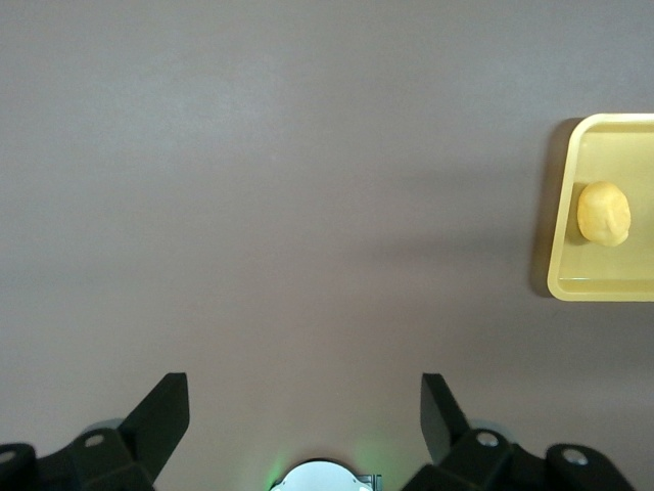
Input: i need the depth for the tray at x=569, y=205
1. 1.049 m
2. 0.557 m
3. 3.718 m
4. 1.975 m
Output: 2.
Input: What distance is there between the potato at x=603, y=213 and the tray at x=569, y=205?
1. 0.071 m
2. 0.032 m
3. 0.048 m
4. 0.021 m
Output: 3.
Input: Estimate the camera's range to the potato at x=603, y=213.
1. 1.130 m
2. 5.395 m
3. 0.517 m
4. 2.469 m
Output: 3.
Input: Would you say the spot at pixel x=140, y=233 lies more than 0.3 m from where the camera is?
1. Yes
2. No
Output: 1.
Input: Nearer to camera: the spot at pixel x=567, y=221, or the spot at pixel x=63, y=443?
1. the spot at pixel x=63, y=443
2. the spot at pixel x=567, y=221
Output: 2.
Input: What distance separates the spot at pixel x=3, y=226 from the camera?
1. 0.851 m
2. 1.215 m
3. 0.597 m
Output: 3.
